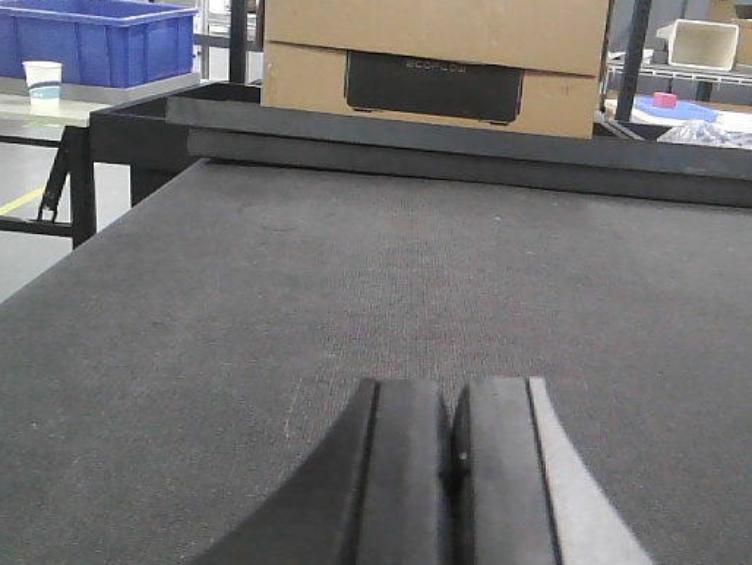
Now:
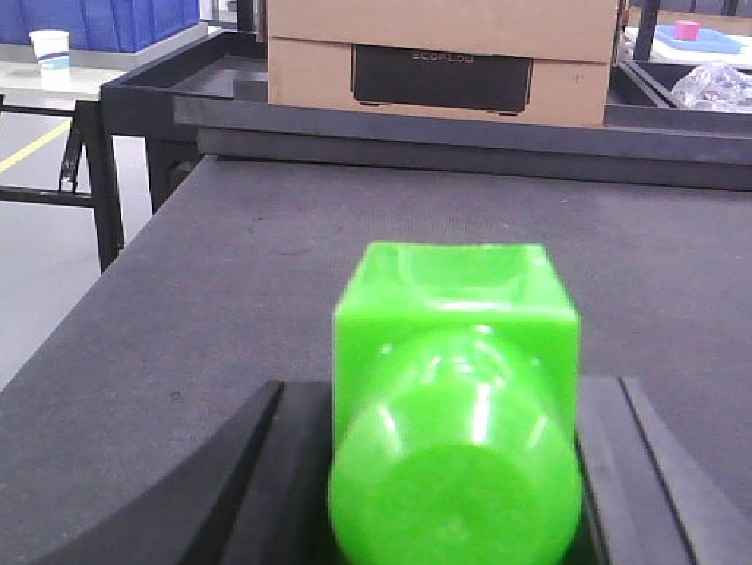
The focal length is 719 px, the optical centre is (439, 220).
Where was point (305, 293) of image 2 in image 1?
[295, 257]
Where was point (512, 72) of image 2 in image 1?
[503, 82]
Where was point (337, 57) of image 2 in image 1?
[332, 63]
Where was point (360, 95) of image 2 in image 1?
[353, 102]
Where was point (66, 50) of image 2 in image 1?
[58, 81]
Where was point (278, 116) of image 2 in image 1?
[270, 118]
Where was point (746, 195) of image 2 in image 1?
[734, 208]
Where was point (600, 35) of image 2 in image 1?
[588, 48]
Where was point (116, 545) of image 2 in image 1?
on the gripper
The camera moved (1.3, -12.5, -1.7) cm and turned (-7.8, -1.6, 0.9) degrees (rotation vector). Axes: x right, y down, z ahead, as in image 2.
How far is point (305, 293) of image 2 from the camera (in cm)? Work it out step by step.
Same point in image 1: (295, 257)
Lens distortion: small
Without the rotation = (295, 257) rotated by (7.8, 1.6, -0.9) degrees = (315, 161)
Shift in y = 161 - 293 = -132 px
Pixels from centre = 161 - 220 = -59 px
Depth = (focal length * move down - pixels from centre * move ahead) / shift = (719 * (-12.5) - (-59) * (-1.7)) / (-132) = (-8987.5 - 100.3) / (-132) = -9087.8 / (-132) = 68.8 cm
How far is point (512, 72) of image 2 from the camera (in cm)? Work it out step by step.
Same point in image 1: (503, 82)
Lens distortion: small
Without the rotation = (503, 82) rotated by (7.8, 1.6, -0.9) degrees = (523, -25)
Shift in y = -25 - 72 = -97 px
Pixels from centre = -25 - 220 = -245 px
Depth = (focal length * move down - pixels from centre * move ahead) / shift = (719 * (-12.5) - (-245) * (-1.7)) / (-97) = (-8987.5 - 416.5) / (-97) = -9404 / (-97) = 96.9 cm
